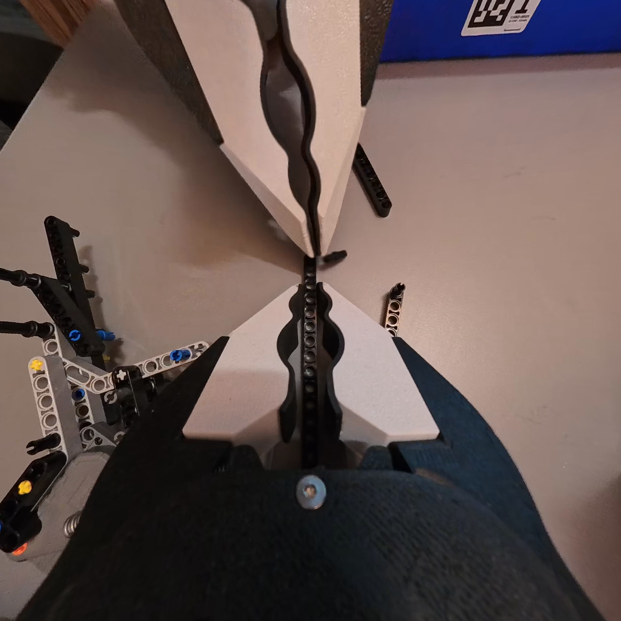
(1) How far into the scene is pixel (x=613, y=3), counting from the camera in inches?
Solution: 6.2 in
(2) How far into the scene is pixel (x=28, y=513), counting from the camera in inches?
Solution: 4.0 in
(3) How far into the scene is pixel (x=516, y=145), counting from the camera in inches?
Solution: 6.8 in
